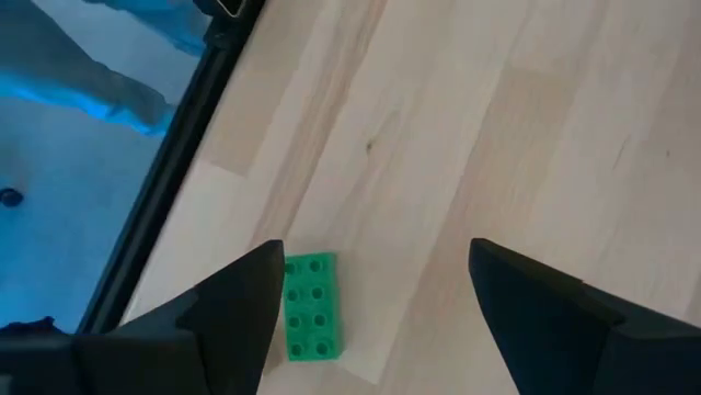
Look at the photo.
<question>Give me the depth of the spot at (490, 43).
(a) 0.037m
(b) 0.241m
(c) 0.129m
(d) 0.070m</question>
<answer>(b)</answer>
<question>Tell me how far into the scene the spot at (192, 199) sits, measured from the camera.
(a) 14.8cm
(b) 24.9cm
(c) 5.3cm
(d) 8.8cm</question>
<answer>(b)</answer>
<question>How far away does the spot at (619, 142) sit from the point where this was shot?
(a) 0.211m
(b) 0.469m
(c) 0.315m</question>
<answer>(a)</answer>
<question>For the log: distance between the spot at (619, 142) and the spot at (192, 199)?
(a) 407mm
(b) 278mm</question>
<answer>(b)</answer>
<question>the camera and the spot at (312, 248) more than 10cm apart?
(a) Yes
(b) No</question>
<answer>(a)</answer>
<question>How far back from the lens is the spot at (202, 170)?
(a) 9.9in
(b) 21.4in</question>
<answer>(a)</answer>
